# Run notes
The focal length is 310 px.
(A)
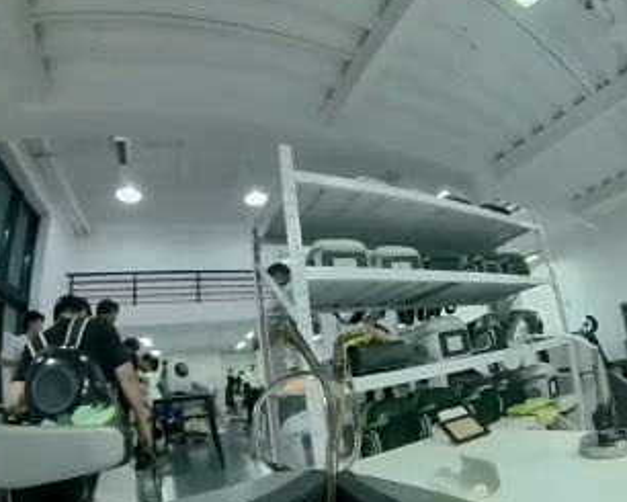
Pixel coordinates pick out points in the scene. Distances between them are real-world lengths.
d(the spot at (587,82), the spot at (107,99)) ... 3.43 meters
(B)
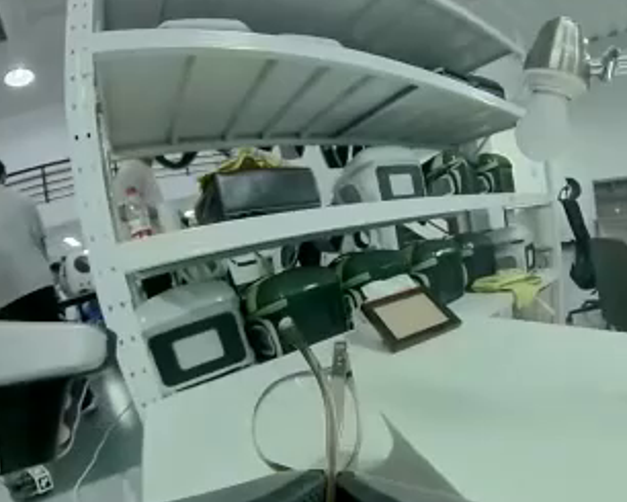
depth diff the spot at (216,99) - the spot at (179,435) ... 0.55 meters
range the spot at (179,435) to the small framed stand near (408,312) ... 0.41 meters
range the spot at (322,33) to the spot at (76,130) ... 1.14 meters
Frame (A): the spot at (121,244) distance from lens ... 6.28 meters
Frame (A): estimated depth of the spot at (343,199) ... 1.48 meters
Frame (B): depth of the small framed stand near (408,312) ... 0.52 meters
